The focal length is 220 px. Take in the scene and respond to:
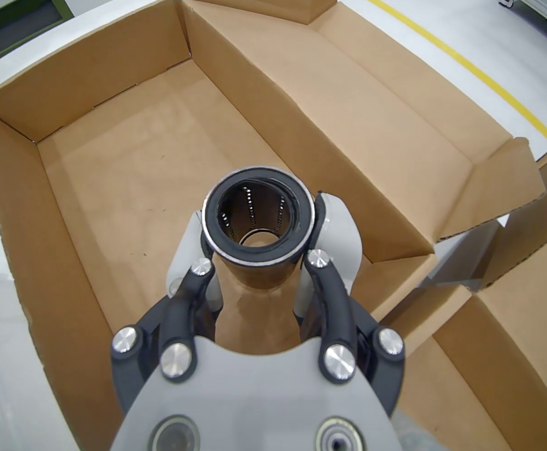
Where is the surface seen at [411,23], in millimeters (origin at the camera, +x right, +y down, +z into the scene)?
(887, -1282, 1218)

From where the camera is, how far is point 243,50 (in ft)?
0.535

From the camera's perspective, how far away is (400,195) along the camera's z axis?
0.135m

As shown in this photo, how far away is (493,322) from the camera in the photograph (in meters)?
0.118

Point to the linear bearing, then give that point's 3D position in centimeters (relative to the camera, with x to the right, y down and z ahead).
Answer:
[261, 264], at (-0.6, 1.6, 9.5)

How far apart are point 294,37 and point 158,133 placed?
0.190m

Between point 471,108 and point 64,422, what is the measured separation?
44.8 cm

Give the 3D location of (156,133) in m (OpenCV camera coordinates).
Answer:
(-0.123, -0.096, 0.215)

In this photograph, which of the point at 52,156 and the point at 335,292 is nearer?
the point at 335,292

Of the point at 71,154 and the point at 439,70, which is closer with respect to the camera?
the point at 71,154

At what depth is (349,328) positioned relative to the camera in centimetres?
6.9

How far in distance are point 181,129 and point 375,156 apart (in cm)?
18.9

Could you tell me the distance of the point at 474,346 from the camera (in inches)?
5.52

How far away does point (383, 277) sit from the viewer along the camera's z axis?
0.146 metres

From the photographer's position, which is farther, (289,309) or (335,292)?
(289,309)

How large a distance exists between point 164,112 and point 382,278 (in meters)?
0.258

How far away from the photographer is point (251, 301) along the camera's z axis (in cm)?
17.8

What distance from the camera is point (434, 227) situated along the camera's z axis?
0.427ft
